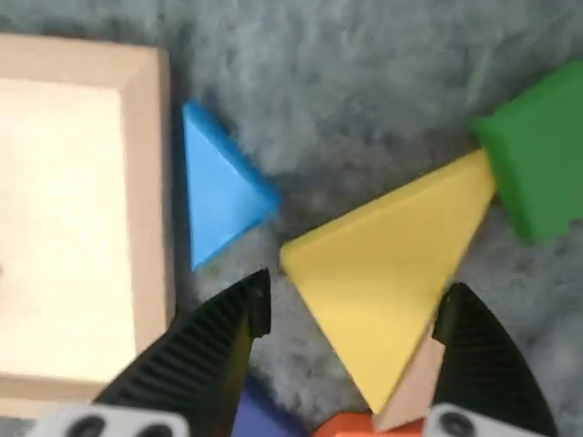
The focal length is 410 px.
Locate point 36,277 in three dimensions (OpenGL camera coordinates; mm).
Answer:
(-76, -19, -127)

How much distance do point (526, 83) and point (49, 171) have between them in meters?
0.125

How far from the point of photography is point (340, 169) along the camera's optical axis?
0.114 meters

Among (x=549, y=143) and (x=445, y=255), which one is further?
(x=445, y=255)

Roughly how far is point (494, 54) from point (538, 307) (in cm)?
7.8

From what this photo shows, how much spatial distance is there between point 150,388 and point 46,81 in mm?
75

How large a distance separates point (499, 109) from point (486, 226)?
0.036 m

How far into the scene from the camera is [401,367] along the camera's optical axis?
0.128 metres

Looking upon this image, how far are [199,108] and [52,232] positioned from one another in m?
0.056

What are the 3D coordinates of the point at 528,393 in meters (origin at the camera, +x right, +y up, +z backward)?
(0.047, -0.035, -0.080)

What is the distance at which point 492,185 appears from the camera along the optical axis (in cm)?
10.6

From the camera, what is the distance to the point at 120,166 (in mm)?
112

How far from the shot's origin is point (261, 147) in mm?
112

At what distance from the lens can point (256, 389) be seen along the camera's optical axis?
0.141m

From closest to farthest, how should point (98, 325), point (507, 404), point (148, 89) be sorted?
point (507, 404), point (148, 89), point (98, 325)

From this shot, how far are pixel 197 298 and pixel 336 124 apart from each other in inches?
2.74

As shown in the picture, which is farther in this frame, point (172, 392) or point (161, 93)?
point (161, 93)

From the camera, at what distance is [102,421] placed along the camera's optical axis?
0.071 meters

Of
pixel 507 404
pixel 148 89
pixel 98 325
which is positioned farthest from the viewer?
pixel 98 325

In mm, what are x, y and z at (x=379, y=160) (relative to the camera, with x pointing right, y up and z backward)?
(25, 14, -113)

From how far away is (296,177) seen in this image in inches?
4.54

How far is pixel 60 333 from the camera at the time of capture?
0.135m
